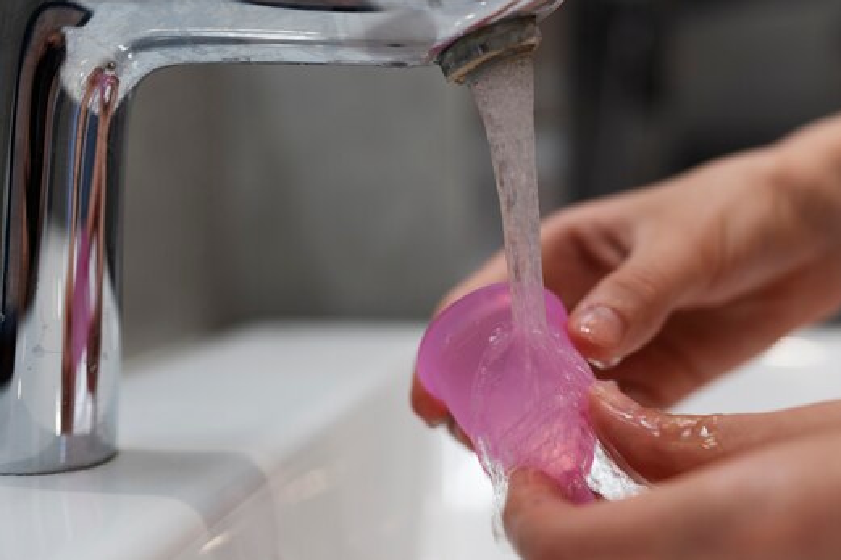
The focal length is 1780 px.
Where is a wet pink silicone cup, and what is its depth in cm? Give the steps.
Pixel: (512, 388)
Edges: (451, 305), (591, 497)
Apparent size = √((591 - 451)² + (497 - 305)²) = 238 px
Physical size ≈ 5.5 cm
Distance = focal length · physical size / apparent size = 1780 · 5.5 / 238 = 41.1 cm
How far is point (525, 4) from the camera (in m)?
0.38
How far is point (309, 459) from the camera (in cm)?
47.9
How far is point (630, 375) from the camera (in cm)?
52.3
